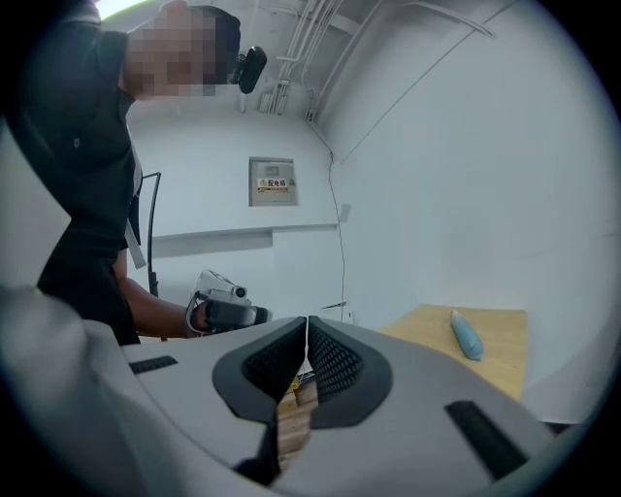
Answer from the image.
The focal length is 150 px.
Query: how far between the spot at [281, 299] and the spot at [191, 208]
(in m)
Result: approx. 1.16m
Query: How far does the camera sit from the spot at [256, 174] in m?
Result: approx. 1.36m
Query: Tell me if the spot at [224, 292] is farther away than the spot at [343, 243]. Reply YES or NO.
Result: NO
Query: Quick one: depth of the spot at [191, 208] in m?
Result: approx. 1.07m
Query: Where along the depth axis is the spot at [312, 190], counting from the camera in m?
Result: approx. 1.49m
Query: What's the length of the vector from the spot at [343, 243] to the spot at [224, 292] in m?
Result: approx. 1.41m
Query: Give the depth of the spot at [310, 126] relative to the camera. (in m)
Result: approx. 1.67m
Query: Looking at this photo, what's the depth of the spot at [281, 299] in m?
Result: approx. 1.26m
